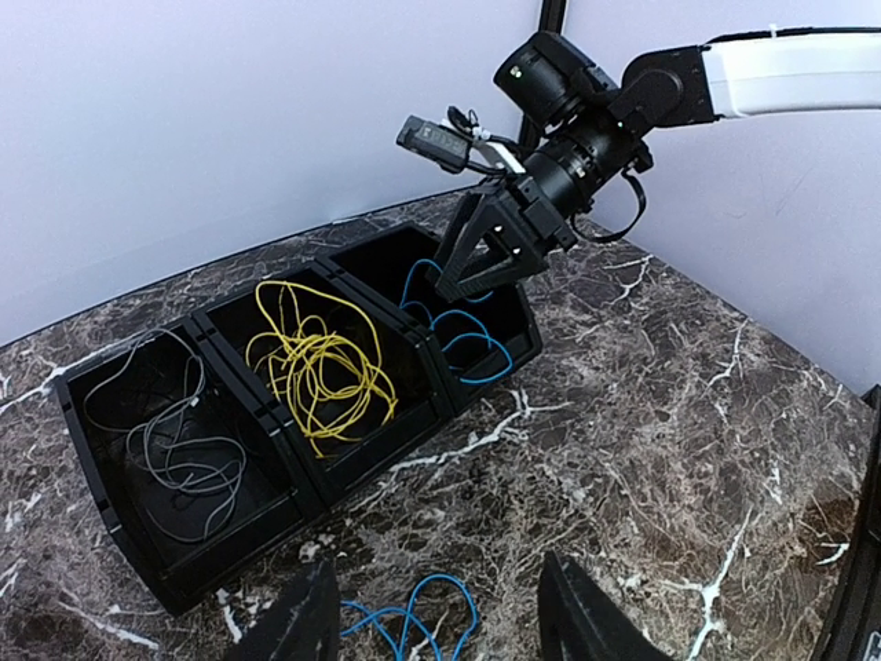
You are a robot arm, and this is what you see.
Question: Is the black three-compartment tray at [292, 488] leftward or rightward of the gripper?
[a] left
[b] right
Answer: a

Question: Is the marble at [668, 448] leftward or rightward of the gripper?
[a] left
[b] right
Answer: b

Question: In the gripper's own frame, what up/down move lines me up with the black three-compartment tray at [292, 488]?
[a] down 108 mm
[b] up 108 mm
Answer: a

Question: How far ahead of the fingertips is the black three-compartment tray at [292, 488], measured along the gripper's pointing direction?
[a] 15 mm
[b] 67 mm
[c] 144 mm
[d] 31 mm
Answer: c

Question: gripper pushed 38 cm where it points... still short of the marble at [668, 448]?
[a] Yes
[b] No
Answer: b

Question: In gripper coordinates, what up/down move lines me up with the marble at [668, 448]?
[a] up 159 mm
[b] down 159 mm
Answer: b

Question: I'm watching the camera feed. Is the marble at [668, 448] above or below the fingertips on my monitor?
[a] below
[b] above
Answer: b

